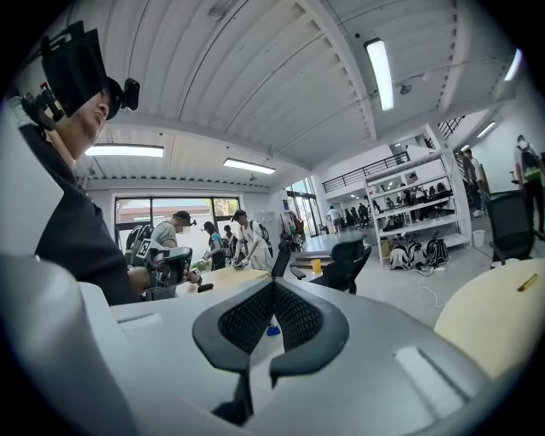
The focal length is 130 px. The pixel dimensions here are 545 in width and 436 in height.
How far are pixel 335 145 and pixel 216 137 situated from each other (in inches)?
105.00

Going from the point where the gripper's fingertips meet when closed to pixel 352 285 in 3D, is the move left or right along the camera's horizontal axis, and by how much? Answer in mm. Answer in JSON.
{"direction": "right", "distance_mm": 763}

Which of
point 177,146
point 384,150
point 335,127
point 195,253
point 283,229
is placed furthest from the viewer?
point 384,150

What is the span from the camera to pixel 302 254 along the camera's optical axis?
12.935ft

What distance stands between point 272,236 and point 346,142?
3.443 metres

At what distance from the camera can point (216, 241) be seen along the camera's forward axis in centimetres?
217.7

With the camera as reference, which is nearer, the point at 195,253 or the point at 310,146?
the point at 310,146

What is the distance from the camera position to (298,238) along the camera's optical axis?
16.262 feet

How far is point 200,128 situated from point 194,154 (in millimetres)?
726

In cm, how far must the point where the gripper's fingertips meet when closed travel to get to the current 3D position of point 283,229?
478.0

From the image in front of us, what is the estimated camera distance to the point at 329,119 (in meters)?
1.848

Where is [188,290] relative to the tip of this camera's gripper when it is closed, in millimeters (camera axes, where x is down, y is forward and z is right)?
(726, 956, -876)

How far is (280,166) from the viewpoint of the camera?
3.435 meters

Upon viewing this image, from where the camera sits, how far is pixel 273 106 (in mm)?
1494

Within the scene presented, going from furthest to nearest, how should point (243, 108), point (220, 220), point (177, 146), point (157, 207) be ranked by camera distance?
point (220, 220)
point (157, 207)
point (177, 146)
point (243, 108)

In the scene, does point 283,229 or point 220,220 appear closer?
point 220,220

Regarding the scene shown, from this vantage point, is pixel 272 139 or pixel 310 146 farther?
pixel 310 146

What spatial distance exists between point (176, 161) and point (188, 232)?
73.80 inches

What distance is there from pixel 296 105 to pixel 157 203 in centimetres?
368.0

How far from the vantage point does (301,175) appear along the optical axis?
3.832 metres

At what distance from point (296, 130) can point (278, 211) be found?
3362 mm

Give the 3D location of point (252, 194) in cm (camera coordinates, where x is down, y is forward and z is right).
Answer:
(-73.6, 439.6, -75.9)

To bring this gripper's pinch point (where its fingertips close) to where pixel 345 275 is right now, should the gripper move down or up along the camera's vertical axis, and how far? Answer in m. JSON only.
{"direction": "down", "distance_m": 0.432}

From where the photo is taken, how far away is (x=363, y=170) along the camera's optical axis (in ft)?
22.760

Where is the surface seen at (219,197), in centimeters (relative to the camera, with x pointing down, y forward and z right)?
(-57.5, 377.8, -171.1)

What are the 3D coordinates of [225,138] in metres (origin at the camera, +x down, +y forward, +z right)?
(-1.230, 1.781, -0.779)

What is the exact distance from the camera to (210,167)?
265.8 centimetres
